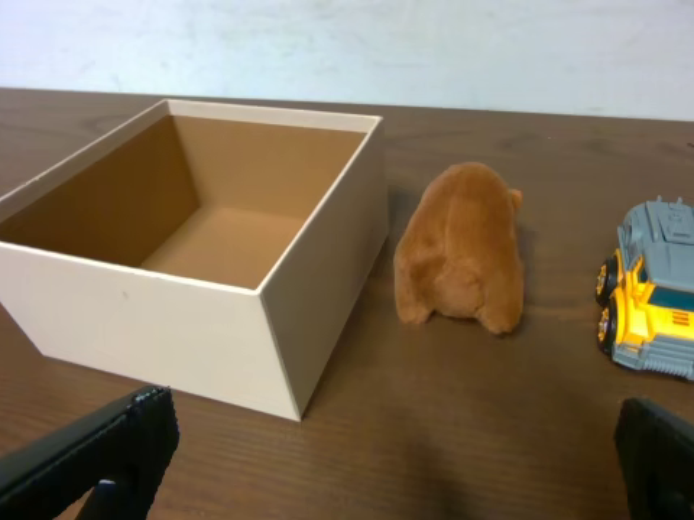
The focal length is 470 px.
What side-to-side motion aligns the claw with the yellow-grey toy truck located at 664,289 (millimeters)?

right by 142 millimeters

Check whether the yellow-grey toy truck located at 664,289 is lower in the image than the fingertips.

no

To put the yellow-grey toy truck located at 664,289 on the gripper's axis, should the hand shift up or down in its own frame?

down

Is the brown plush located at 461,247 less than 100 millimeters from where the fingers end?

no

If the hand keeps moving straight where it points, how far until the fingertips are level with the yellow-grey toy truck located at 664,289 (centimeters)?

~14.4 centimeters

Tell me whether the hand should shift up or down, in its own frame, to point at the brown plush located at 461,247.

down

